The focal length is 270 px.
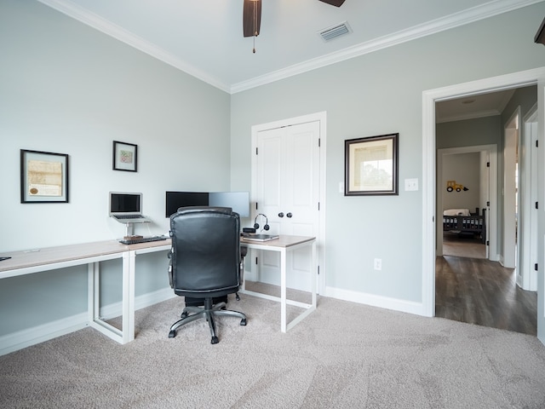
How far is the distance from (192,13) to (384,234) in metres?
2.82

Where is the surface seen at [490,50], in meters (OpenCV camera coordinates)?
(1.90, -1.35, 2.37)

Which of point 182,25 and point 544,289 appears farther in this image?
point 182,25

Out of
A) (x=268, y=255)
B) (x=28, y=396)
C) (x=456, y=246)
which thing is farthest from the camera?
(x=456, y=246)

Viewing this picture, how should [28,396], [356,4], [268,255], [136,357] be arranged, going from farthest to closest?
1. [268,255]
2. [356,4]
3. [136,357]
4. [28,396]

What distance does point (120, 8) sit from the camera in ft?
7.78

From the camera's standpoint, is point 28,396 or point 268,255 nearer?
point 28,396

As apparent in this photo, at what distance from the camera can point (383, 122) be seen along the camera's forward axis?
9.39ft

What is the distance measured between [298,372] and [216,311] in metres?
0.99

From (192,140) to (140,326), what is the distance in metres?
2.18

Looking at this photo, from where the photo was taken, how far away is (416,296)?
2.68m

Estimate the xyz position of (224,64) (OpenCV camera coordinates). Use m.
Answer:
(-0.60, -1.73, 3.35)

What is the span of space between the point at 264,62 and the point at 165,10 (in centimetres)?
124

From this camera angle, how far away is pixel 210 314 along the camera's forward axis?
93.0 inches

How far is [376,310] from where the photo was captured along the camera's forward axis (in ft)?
9.08

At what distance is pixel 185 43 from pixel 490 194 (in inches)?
226

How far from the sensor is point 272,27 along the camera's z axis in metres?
2.63

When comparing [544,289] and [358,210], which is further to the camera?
[358,210]

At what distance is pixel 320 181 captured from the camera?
3262 mm

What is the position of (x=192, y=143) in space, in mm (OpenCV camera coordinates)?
(-1028, -778, 3459)

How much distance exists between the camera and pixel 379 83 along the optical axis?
2889 millimetres

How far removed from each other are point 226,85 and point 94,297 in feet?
10.1

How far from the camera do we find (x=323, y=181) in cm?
323
